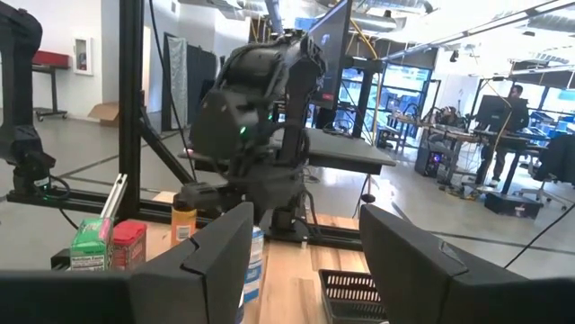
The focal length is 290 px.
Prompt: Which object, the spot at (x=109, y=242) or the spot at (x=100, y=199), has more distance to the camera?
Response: Looks like the spot at (x=100, y=199).

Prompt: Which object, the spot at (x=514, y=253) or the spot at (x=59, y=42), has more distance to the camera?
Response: Looks like the spot at (x=59, y=42).

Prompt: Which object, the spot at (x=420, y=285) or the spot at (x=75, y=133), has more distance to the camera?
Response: Looks like the spot at (x=75, y=133).

